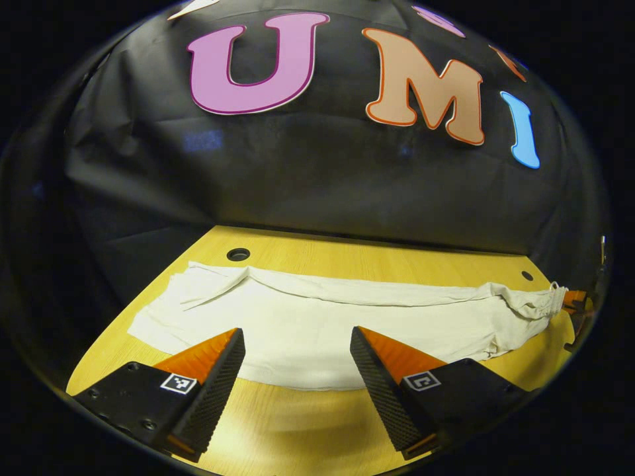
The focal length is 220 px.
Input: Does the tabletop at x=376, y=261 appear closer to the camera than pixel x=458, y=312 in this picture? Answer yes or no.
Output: no
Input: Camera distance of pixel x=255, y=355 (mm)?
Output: 240 millimeters
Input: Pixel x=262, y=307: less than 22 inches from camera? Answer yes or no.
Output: yes
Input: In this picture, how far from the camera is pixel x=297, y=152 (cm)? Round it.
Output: 40 centimeters
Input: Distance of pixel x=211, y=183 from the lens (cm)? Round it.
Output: 46 centimeters
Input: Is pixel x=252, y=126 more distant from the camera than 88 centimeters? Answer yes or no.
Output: no
